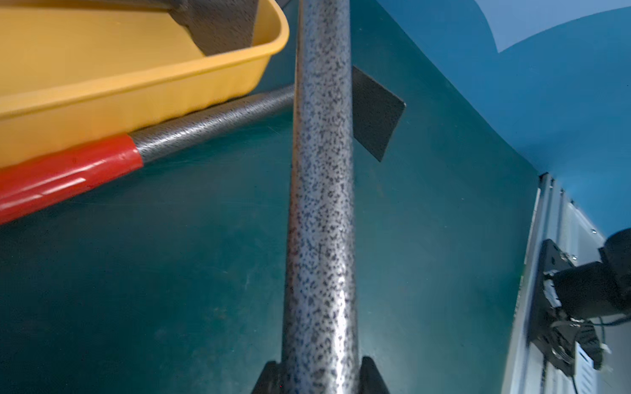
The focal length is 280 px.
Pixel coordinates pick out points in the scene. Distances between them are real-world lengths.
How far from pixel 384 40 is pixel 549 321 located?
0.475 metres

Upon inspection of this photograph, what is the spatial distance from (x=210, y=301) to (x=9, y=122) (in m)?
0.141

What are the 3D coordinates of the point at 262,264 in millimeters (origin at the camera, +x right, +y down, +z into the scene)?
(-43, 51, 228)

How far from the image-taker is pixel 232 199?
24.1cm

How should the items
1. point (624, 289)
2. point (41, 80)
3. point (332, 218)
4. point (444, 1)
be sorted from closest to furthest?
point (332, 218) < point (41, 80) < point (624, 289) < point (444, 1)

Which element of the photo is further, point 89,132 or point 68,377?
point 89,132

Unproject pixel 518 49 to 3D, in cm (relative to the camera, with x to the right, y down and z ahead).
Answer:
(37.5, -25.3, 52.8)

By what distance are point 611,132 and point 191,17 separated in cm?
69.0

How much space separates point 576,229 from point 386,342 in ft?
1.776

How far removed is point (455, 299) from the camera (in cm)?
31.2

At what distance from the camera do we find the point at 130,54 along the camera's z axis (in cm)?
25.3

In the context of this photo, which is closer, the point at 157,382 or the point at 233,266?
the point at 157,382

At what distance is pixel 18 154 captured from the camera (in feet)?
0.523

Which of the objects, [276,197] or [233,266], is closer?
[233,266]

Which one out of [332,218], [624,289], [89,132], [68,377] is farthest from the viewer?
[624,289]

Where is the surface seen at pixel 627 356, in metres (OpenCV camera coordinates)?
(0.493, 0.235, 0.438)

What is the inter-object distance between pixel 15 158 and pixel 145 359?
0.430 ft

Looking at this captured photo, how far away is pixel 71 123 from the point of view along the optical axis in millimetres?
166

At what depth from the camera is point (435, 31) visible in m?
0.587

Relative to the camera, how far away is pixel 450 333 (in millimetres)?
290

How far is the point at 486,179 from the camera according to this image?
1.524 ft

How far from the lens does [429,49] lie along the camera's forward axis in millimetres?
605

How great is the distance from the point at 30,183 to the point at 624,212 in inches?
34.06
